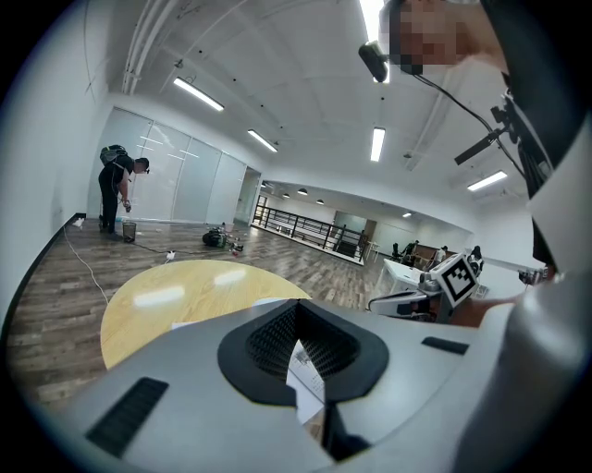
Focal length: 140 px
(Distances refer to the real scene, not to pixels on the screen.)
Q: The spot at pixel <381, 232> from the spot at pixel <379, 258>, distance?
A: 1.22 m.
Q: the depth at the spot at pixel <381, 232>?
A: 5.96 m.
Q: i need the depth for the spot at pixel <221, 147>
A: 3.64 m.
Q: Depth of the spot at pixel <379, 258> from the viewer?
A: 5.98 m.
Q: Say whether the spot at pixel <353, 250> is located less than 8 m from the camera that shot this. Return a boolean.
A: True
